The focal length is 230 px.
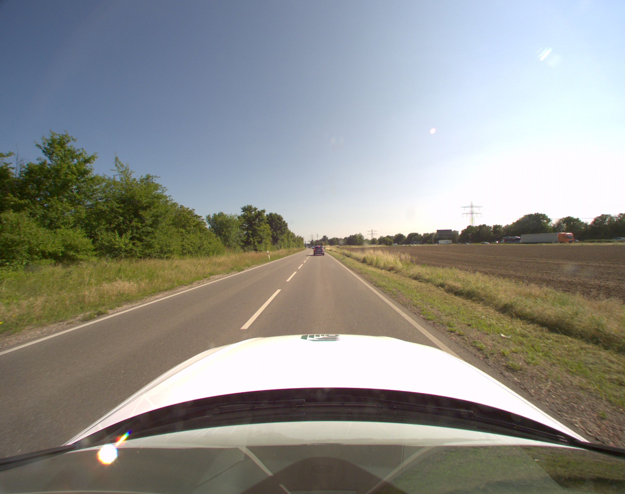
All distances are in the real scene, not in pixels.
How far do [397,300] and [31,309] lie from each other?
28.1ft

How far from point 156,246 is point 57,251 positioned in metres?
4.06

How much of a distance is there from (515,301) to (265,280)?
8.59m

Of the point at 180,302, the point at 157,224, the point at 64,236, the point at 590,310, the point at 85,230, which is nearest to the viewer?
the point at 590,310

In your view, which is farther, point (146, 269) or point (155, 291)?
point (146, 269)

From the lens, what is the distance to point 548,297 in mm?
5348

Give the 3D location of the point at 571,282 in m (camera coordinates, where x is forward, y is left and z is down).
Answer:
(10.87, -11.83, 1.68)

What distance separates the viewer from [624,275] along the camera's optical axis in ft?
41.4

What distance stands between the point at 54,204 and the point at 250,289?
904cm

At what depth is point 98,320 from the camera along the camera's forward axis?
16.3 feet

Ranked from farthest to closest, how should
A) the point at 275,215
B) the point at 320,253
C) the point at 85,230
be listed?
the point at 275,215 → the point at 320,253 → the point at 85,230

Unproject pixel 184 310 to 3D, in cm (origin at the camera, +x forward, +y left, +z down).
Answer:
(570, 321, 156)

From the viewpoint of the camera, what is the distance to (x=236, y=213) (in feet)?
98.0

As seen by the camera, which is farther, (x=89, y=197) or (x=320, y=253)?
(x=320, y=253)

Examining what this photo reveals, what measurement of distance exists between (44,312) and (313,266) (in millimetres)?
13471

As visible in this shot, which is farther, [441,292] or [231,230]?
[231,230]

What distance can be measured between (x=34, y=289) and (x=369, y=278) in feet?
37.9

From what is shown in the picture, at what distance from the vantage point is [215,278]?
38.6 ft

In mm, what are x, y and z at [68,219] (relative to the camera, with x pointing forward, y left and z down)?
(10014, 10618, -1111)

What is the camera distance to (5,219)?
326 inches

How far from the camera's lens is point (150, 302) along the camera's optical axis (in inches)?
257

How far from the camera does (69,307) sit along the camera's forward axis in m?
5.87

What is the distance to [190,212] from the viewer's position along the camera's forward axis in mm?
17563
